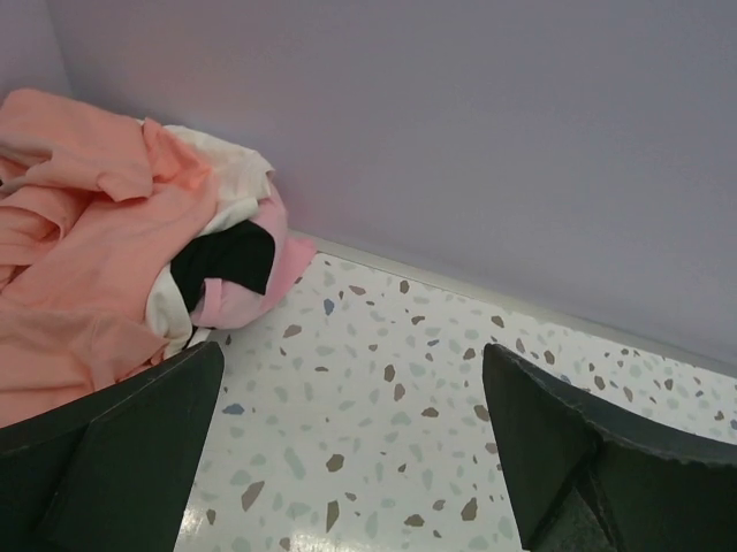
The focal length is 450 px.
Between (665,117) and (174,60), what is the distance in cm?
45.7

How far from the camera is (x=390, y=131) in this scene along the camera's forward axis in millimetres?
449

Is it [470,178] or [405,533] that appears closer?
[405,533]

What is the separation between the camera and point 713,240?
0.48 m

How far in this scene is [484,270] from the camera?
58.6 centimetres

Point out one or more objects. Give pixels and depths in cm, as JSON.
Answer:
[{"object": "back wall", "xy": [484, 138], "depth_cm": 43.7}]

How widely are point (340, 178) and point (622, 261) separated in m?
0.35

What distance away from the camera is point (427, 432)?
46.9cm

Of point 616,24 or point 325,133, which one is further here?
point 325,133

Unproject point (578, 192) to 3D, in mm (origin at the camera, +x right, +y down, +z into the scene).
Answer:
(211, -91, 466)

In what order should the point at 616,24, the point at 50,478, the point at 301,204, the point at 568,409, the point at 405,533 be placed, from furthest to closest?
1. the point at 301,204
2. the point at 405,533
3. the point at 616,24
4. the point at 568,409
5. the point at 50,478

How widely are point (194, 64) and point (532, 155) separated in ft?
1.13

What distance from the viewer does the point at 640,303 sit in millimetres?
584

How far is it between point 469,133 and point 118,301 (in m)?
0.34

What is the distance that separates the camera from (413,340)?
52.7cm

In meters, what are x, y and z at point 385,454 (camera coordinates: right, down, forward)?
(0.009, 0.174, 0.446)

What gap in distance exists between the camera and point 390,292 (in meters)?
0.56

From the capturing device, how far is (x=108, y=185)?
37.0cm
